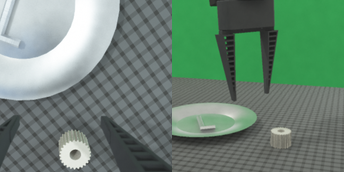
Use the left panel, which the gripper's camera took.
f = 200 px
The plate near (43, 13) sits 18.9 cm from the camera.
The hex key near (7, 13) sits 17.7 cm from the camera.
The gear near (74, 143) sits 20.8 cm from the camera.
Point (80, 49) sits 19.7 cm from the camera.
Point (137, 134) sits 24.2 cm from the camera.
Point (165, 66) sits 22.7 cm from the camera.
